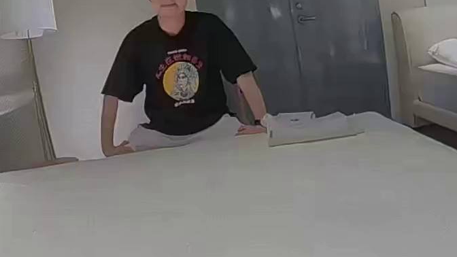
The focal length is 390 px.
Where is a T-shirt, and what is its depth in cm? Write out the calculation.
Location: (180, 68)
Edge pixels: (147, 115), (217, 17)
Span in pixels = √((217 - 147)² + (115 - 17)²) = 120 px
Actual span ≈ 52.2 cm
Distance from the camera = focal length × actual span / span in pixels = 390 × 52.2 / 120 = 169.7 cm
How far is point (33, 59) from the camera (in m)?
2.872
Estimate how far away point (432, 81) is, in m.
2.521
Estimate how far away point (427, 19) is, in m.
2.709
